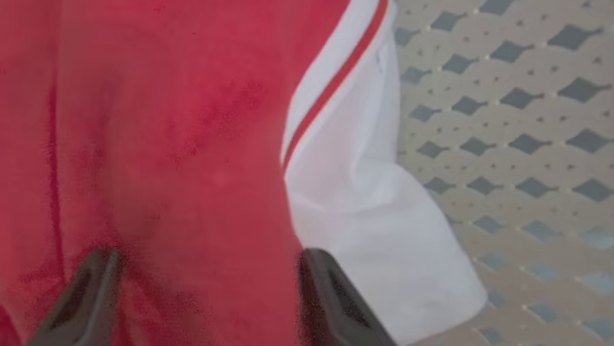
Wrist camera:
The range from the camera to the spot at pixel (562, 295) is 12.9 cm.
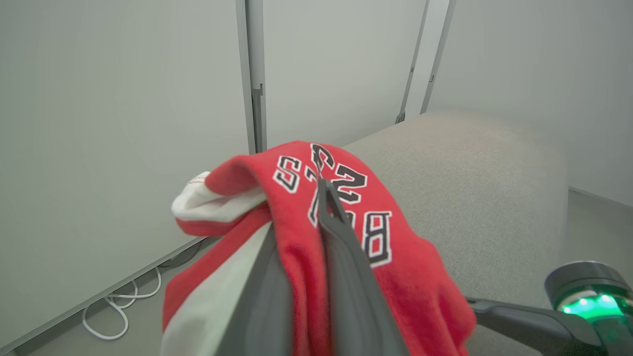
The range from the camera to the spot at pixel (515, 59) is 102.3 cm.
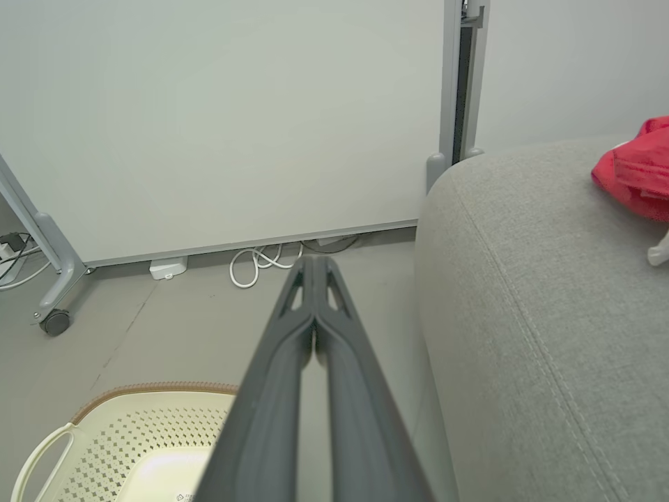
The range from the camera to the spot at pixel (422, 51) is 61.3 cm.
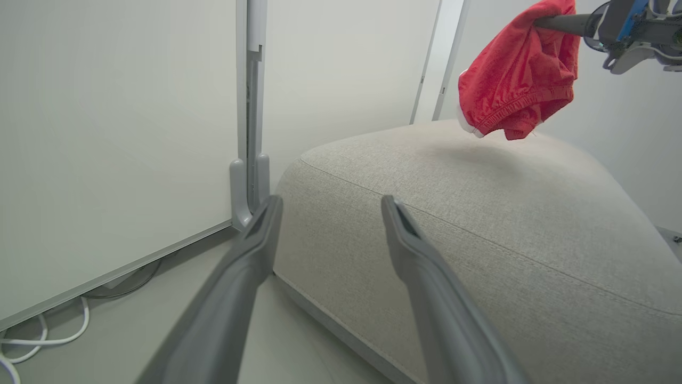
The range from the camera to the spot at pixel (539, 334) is 23.3 cm.
